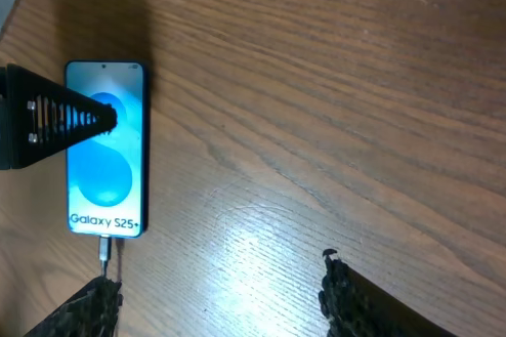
Does reaching the phone at column 106, row 160 mean moving the hand left or right?

Horizontally, the phone at column 106, row 160 is offset from the gripper to the left.

How far ahead of your fingertips is the phone at column 106, row 160, counting only the way the gripper faces (cm)?

Looking down the gripper's axis, the fingertips are behind the phone at column 106, row 160 by 20.6 cm.

